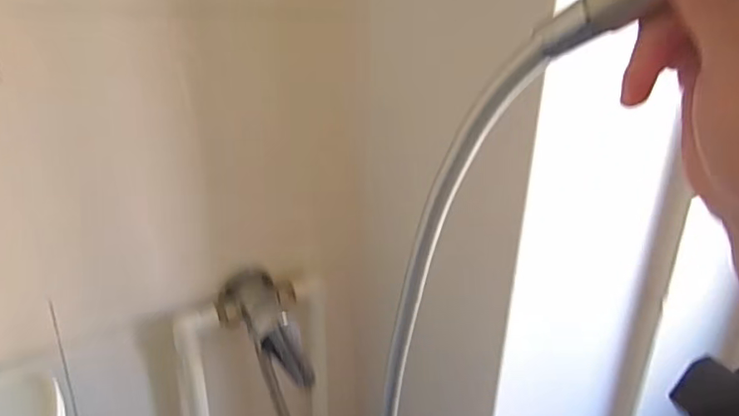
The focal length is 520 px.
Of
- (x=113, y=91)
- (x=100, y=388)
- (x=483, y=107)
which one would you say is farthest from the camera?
(x=100, y=388)

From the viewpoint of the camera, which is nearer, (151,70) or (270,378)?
(151,70)

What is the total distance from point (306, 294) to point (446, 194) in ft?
1.09

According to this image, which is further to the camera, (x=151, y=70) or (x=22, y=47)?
(x=151, y=70)

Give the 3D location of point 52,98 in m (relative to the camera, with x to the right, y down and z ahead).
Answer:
(-0.262, -0.091, 0.428)

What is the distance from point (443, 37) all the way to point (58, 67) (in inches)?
14.67

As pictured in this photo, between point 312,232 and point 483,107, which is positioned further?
point 312,232

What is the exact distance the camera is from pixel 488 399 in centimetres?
52.9

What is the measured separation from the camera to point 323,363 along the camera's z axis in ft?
2.11

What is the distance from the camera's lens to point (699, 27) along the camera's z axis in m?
0.18

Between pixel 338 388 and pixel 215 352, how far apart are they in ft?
0.66

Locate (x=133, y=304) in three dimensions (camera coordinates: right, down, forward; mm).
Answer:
(-230, 94, 504)

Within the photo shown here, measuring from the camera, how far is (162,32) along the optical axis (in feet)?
1.57

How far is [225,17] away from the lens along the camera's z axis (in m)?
0.51

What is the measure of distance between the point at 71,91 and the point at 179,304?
22.4cm

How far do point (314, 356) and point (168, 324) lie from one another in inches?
7.24

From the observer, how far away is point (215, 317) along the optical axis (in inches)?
21.20

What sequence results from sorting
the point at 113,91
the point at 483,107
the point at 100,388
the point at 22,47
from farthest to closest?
the point at 100,388
the point at 113,91
the point at 22,47
the point at 483,107

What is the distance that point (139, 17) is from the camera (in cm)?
46.3

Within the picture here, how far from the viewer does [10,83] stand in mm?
407

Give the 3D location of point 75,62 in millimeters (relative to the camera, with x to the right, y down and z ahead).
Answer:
(-246, -122, 433)

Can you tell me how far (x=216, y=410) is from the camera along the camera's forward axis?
62.0 centimetres

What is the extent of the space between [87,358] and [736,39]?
0.57 meters
